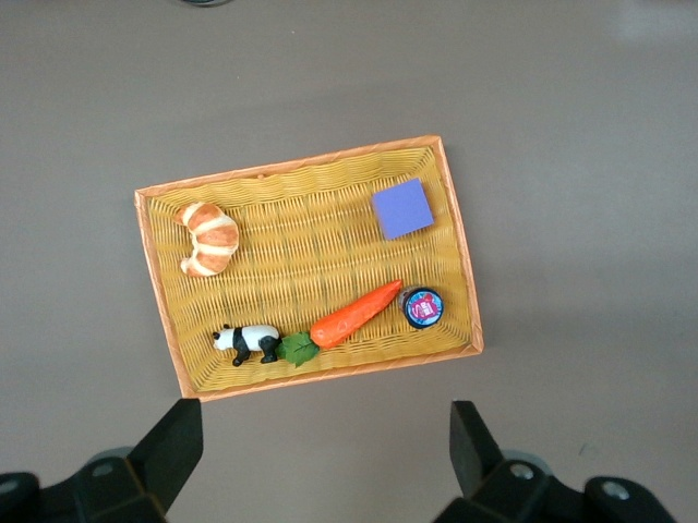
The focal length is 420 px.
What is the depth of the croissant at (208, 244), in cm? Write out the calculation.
True span ≈ 9.5 cm
Edge pixels: (204, 203), (212, 275)
Apparent span = sqrt((212 - 204)^2 + (275 - 203)^2) = 72 px
Depth = focal length * true span / apparent span = 420 * 9.5 / 72 = 55.4 cm
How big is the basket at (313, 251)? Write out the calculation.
True span ≈ 39.6 cm
Edge pixels: (156, 299), (465, 241)
Apparent span = sqrt((465 - 156)^2 + (299 - 241)^2) = 314 px
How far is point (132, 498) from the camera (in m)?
0.088
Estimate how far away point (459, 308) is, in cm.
54.9
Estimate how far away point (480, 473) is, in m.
0.115
